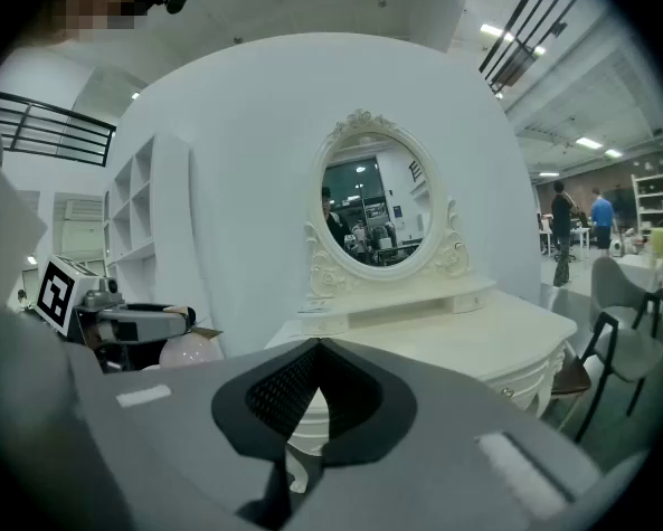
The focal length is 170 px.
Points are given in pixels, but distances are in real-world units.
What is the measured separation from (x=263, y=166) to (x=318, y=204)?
13.84 inches

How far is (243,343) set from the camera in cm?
83.8

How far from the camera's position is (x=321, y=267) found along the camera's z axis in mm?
677

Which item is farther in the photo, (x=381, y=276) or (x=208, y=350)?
(x=381, y=276)

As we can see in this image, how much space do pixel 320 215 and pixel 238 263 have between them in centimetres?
47.6

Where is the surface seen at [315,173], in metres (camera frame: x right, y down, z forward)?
(-0.061, -0.365, 0.620)

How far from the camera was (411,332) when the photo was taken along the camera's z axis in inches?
19.62

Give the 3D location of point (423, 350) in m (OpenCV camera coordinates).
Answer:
(0.249, 0.232, 0.404)

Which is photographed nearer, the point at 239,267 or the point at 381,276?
the point at 381,276

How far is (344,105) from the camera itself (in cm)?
57.5

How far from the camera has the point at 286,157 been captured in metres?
0.66

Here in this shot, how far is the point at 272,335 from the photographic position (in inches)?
31.41

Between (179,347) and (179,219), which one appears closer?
(179,347)

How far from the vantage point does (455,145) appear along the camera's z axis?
0.54 m

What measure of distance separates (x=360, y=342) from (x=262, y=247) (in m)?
0.57

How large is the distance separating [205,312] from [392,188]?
113.7cm

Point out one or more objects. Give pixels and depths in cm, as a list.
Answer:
- bottle (191, 351): 14.3 cm

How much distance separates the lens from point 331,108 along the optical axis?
58.8 cm
